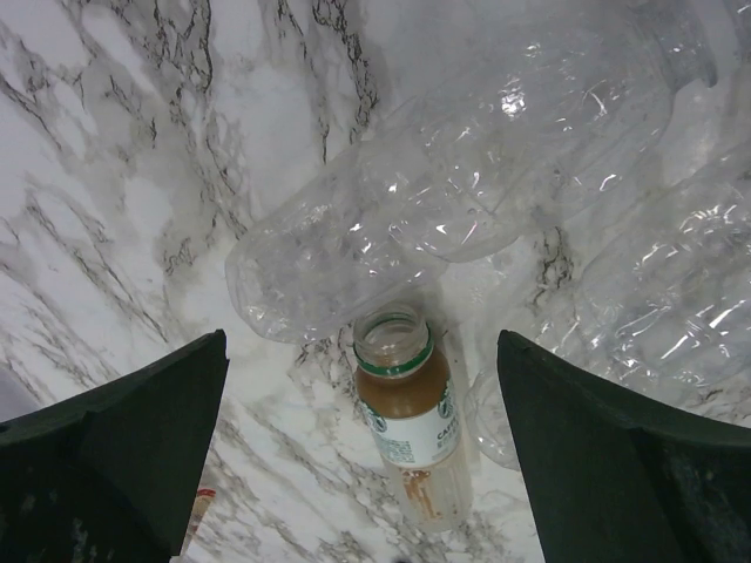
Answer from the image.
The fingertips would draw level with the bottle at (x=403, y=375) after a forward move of 1.2 in.
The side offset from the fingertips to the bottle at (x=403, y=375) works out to 0.7 in right.
